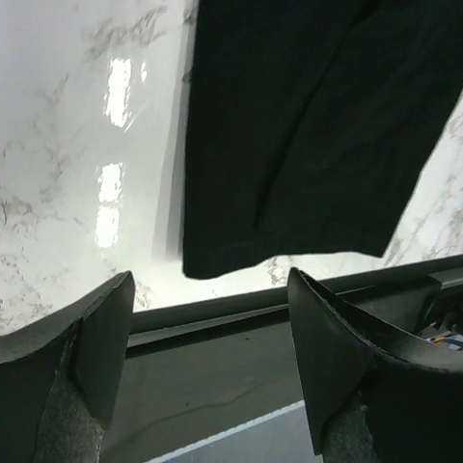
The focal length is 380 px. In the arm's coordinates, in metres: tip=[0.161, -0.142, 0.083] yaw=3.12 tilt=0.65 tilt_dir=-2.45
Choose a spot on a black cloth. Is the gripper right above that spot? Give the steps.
Black cloth: at (324, 100)
Going straight down, the gripper lands at: (142, 215)
Offset right in the image ≈ 0.115 m
Offset up in the image ≈ 0.052 m
Image right, in the arm's axes = (cos(yaw), sin(yaw)) = (cos(3.12), sin(3.12)) = (-1.000, 0.022)
Image up, in the arm's axes = (-sin(yaw), cos(yaw)) = (-0.022, -1.000)
Move = offset right · image right + offset up · image up = 0.115 · (-1.000, 0.022) + 0.052 · (-0.022, -1.000) = (-0.116, -0.049) m
Target = tip + move = (0.161, -0.142) + (-0.116, -0.049) = (0.045, -0.191) m
Length of the move = √((-0.116)² + (-0.049)²) = 0.126 m
Lined up (within 0.02 m)? 0.126 ≥ 0.02, so no
